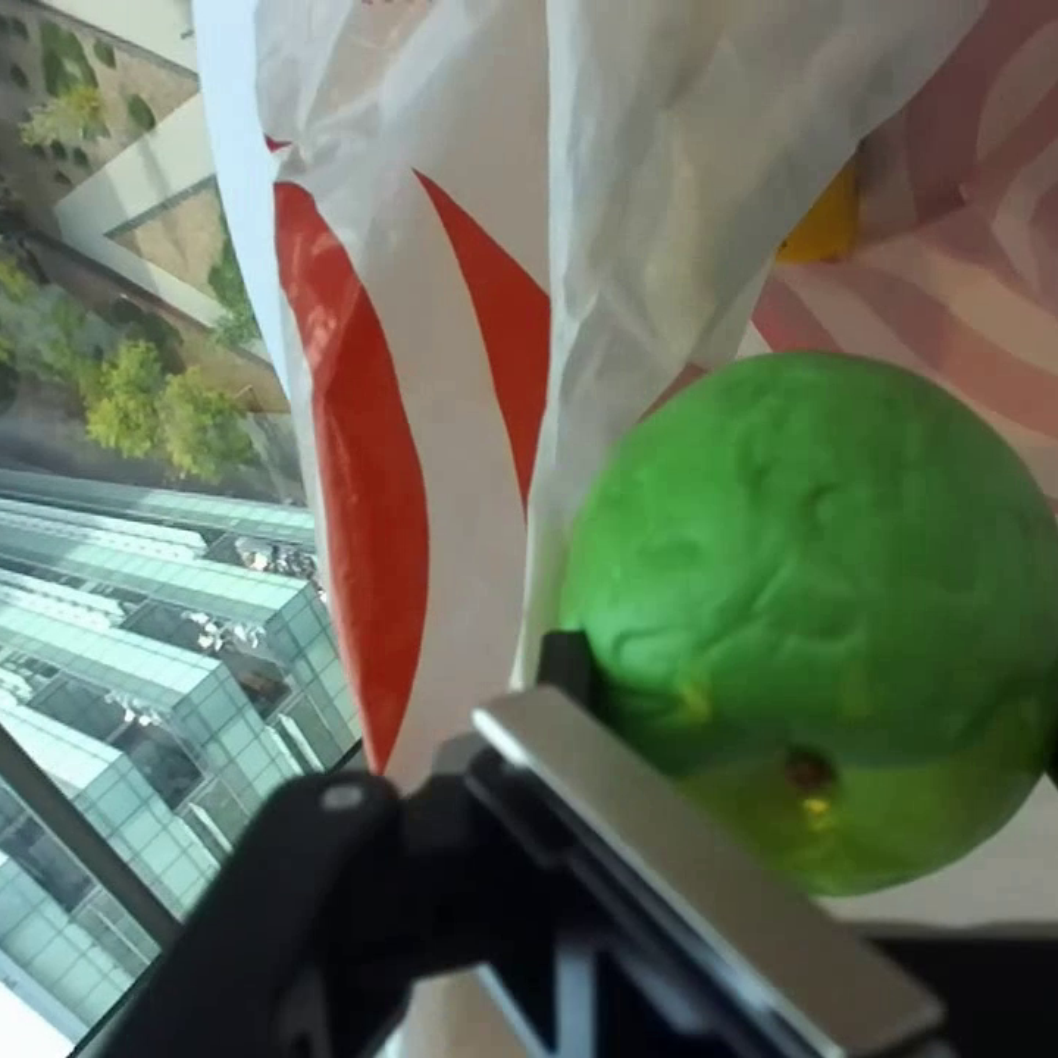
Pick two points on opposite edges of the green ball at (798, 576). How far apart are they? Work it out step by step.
Physical size ≈ 7.1 cm
Edges: (631, 432), (1036, 781)
Size in pixels = √((1036 - 631)² + (781 - 432)²) = 535 px
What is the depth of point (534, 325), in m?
0.25
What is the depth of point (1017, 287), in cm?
31.2
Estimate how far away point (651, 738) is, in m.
0.14
